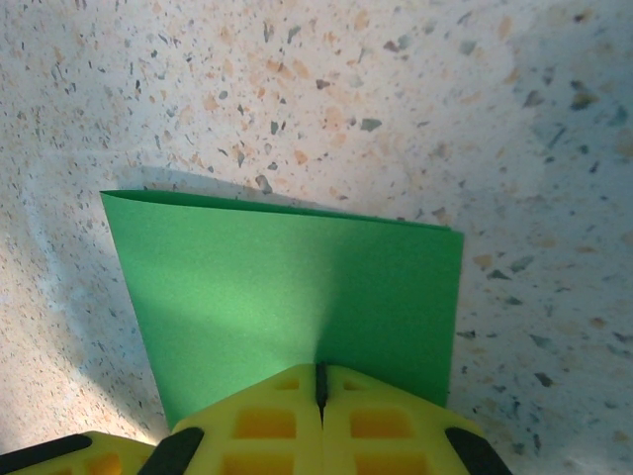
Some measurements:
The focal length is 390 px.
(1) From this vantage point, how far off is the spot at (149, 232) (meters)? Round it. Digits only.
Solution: 0.11
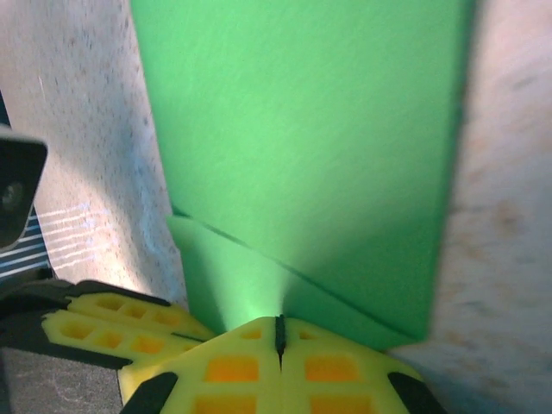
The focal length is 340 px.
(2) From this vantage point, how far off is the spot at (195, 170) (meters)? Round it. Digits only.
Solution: 0.11
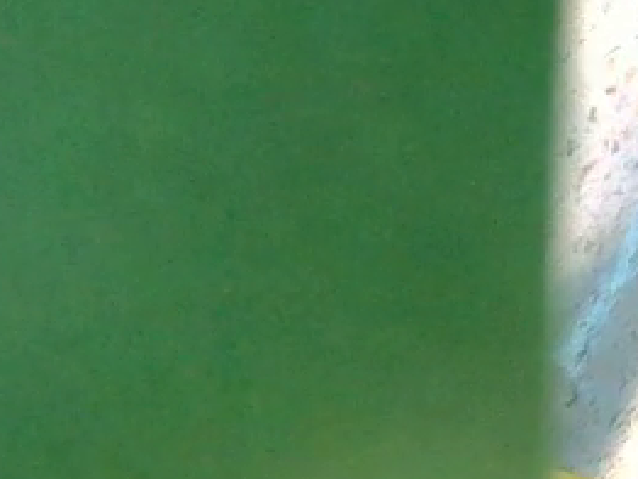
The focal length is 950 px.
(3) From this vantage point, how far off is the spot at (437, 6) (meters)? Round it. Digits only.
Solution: 0.05
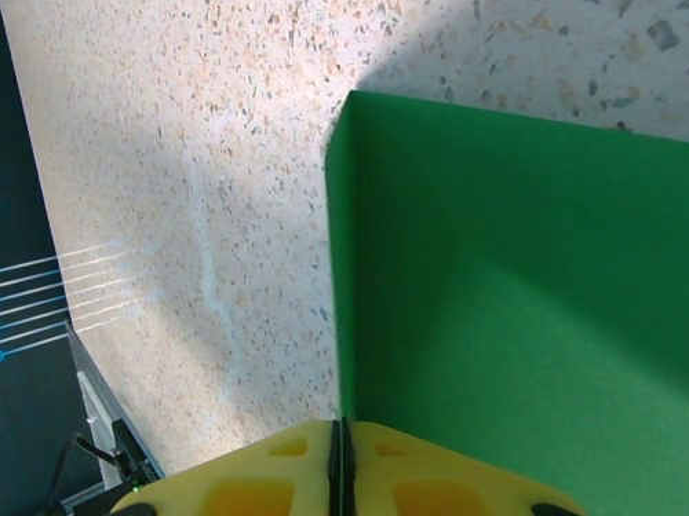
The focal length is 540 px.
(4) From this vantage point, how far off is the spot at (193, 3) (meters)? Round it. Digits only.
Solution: 0.19
